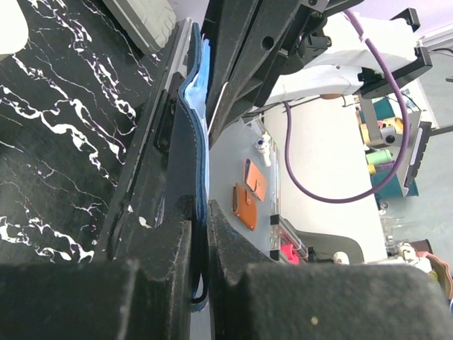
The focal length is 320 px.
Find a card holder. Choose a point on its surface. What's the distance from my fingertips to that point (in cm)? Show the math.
Where the fingertips would meet: at (198, 202), depth ≈ 14.9 cm
Card holder: at (243, 207), depth ≈ 75.4 cm
Forward = object depth - fingertip depth = 75.4 - 14.9 = 60.5 cm
Right of the fingertips ≈ 9.5 cm
Down from the fingertips ≈ 8.4 cm
Straight-line distance = sqrt(forward^2 + right^2 + down^2) = sqrt(60.5^2 + 9.5^2 + 8.4^2) = 61.8 cm
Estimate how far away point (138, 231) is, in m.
0.466
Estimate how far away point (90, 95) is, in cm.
44.4
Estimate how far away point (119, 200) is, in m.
0.447
